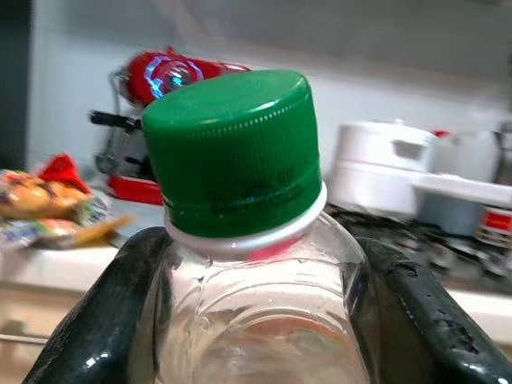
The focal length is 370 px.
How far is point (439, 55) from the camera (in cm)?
86.2
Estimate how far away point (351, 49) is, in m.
0.85
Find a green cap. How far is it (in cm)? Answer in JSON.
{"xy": [232, 140], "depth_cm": 5.7}
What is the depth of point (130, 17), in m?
0.84
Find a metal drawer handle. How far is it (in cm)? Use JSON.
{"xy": [11, 332], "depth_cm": 35.9}
